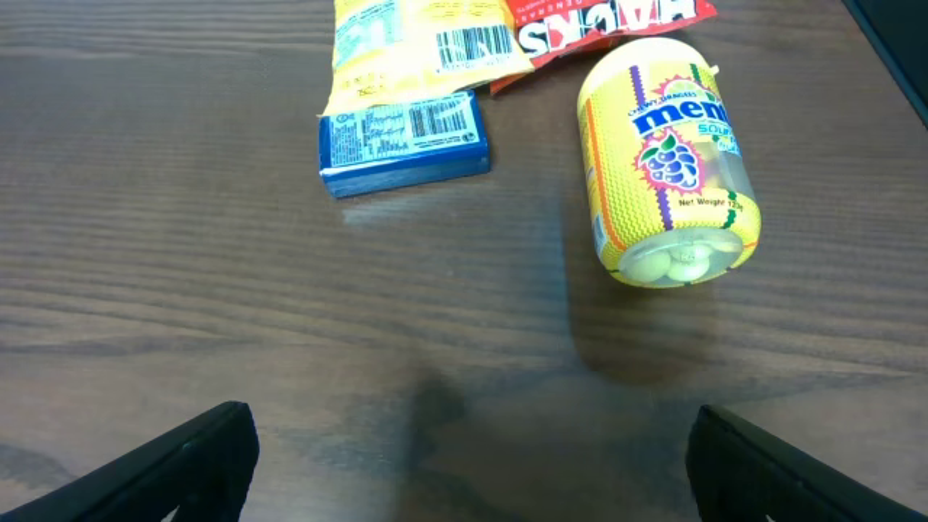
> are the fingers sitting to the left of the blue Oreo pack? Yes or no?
No.
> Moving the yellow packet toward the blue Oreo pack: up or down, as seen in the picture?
down
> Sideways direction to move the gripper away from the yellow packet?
right
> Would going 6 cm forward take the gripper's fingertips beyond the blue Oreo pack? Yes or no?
No.
